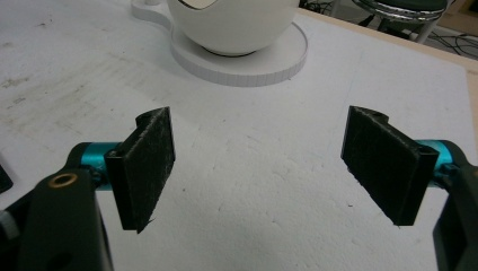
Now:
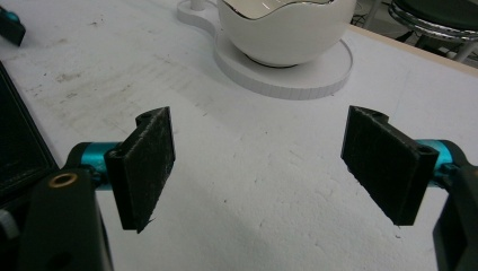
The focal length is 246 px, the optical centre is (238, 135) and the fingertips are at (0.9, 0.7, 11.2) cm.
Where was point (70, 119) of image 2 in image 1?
[19, 124]
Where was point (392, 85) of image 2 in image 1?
[347, 65]
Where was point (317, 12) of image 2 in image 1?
out of view
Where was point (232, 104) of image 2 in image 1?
[190, 96]
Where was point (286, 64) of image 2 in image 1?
[242, 53]
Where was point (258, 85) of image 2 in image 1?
[215, 75]
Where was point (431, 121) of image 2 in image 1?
[382, 96]
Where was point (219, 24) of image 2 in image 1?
[171, 17]
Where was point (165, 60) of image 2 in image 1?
[120, 57]
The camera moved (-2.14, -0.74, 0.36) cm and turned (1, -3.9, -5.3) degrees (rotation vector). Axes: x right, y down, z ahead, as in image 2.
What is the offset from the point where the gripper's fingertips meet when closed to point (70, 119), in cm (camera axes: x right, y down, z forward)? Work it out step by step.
In image 1: (19, 124)
Lens distortion: small
Corrected for the turn = (19, 124) rotated by (-1, 3.9, 5.3) degrees = (49, 110)
Disparity in x = 49 - 70 = -21 px
Pixels from centre = 49 - 238 = -189 px
Depth = (focal length · move right - pixels from centre · move ahead) / disparity = (246 · (-2.14) - (-189) · 0.36) / (-21) = (-526.44 - (-68.04)) / (-21) = -458.4 / (-21) = 21.8 cm
Right of the camera ≈ -15.1 cm
Down from the camera ≈ -1.4 cm
From the fingertips = (right, down, depth) - fingertips = (-15.1, -1.4, 21.8) - (0.9, 0.7, 11.2) = (-16.0, -2.1, 10.6) cm
Between the fingers? no
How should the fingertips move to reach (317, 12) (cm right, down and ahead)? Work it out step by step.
In image 1: out of view, so can't triangulate
Estimated depth ≈ 19.5 cm
Right of the camera = (x - centre x) · depth / focal length = (317 - 238) · 19.5 / 246 = 6.3 cm
Down from the camera = (y - centre y) · depth / focal length = (12 - 135) · 19.5 / 246 = -9.8 cm
From the fingertips = (right, down, depth) - fingertips = (6.3, -9.8, 19.5) - (0.9, 0.7, 11.2) = (5.4, -10.5, 8.3) cm
Between the fingers? no
